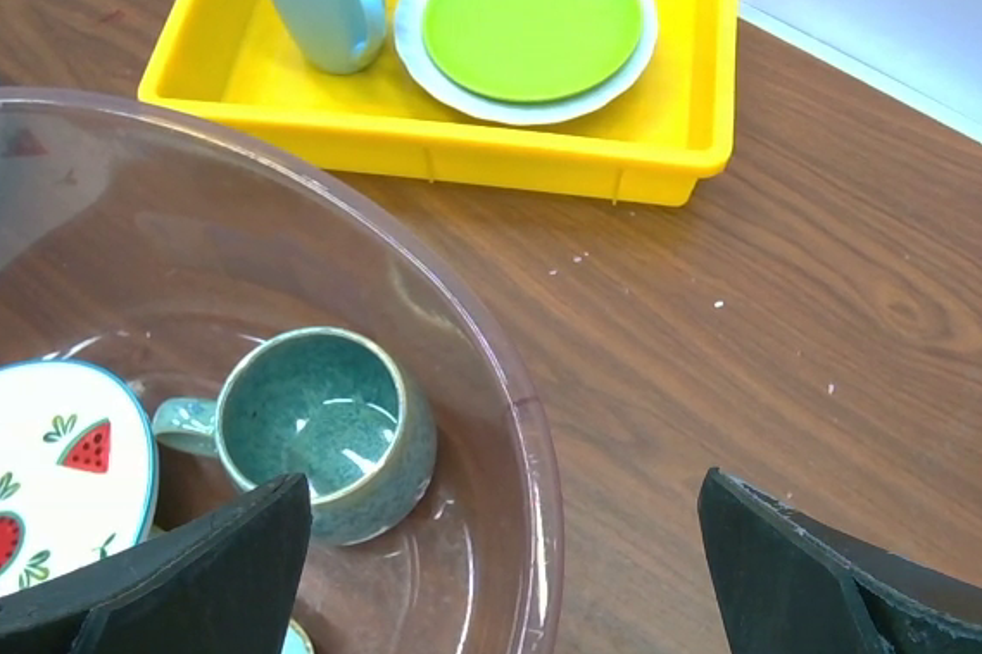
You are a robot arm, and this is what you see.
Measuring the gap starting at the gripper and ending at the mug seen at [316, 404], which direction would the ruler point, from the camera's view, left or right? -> Left
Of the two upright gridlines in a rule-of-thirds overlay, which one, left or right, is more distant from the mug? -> Right
